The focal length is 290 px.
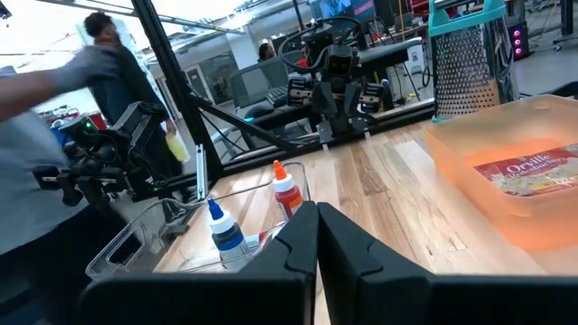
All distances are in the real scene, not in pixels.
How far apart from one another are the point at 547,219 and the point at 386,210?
0.183 m

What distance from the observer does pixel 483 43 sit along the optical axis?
1.686ft

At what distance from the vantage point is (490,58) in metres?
0.518

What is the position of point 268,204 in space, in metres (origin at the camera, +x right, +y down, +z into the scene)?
(-0.040, 0.077, 0.569)

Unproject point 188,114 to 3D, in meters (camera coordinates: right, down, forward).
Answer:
(-0.259, -0.129, 0.753)

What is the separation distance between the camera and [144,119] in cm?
88.7

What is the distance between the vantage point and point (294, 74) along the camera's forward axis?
0.563 meters

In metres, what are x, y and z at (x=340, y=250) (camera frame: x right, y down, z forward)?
(0.012, 0.021, 0.071)

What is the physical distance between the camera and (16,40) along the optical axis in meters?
3.683

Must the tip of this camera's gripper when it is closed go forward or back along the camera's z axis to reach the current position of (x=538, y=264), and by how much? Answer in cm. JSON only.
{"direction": "forward", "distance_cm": 16.4}

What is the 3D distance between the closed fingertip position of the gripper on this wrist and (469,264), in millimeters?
268

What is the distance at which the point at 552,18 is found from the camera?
4.268m

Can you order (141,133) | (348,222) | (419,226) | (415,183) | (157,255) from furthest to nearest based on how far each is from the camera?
(141,133) → (157,255) → (415,183) → (419,226) → (348,222)

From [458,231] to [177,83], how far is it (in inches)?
26.46

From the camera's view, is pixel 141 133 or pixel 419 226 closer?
pixel 419 226

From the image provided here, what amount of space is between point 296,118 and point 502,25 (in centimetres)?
72.0

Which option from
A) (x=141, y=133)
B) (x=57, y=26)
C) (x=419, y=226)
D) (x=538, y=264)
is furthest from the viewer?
(x=57, y=26)

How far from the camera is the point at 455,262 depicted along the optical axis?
0.306m

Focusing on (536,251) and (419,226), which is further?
(419,226)

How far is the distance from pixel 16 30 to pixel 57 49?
0.456 metres

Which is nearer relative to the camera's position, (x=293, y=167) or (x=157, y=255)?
(x=157, y=255)

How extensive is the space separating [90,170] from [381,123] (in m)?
0.734

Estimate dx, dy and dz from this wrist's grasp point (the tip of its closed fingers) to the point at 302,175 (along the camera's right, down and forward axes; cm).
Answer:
(1.7, 0.6, 53.4)

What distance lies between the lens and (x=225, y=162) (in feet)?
2.748

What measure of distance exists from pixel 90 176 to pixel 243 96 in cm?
139.5

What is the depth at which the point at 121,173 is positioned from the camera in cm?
75.4

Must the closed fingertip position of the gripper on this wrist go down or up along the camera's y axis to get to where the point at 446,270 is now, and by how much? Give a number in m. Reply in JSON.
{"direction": "down", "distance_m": 0.090}
